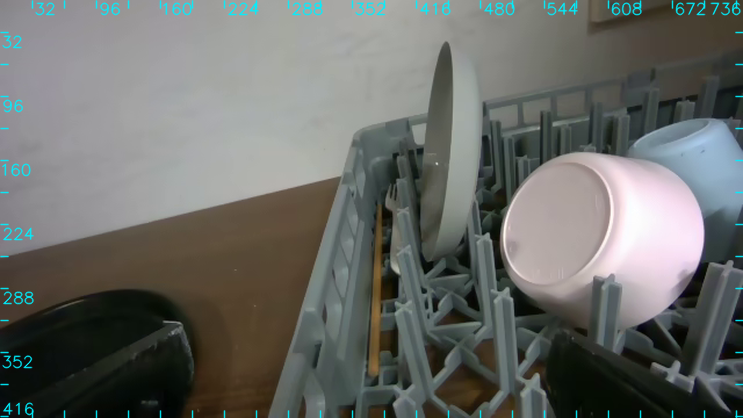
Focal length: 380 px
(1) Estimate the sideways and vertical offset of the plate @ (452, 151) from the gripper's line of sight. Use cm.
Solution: 5.2 centimeters right and 0.4 centimeters up, roughly.
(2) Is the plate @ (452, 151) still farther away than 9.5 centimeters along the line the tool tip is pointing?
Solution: Yep
